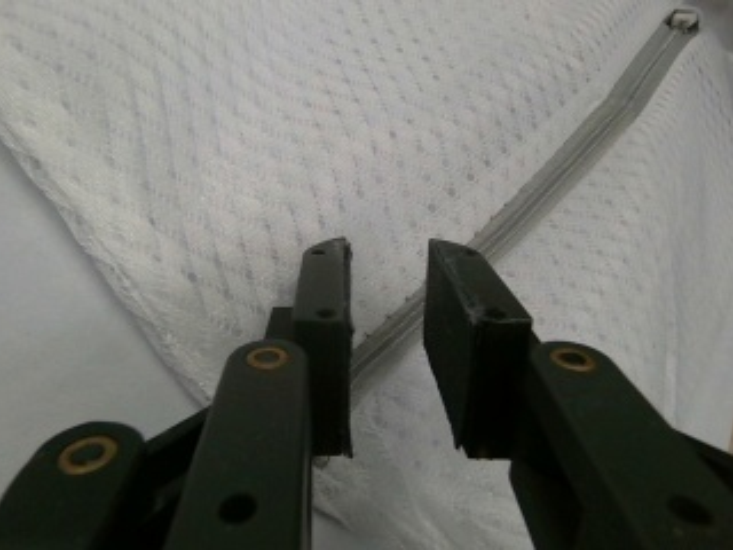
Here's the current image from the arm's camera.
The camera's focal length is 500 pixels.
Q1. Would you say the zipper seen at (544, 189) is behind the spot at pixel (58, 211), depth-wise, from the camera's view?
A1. yes

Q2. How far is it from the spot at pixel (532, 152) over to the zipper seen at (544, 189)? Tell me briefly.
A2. I get 1.3 cm.

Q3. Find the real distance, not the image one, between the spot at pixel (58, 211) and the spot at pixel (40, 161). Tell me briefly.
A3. It comes to 1.1 cm.

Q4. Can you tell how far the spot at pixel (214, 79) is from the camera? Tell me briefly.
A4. About 11.3 cm from the camera.

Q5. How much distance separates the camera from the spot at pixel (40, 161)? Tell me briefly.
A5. Estimated at 9.3 cm.

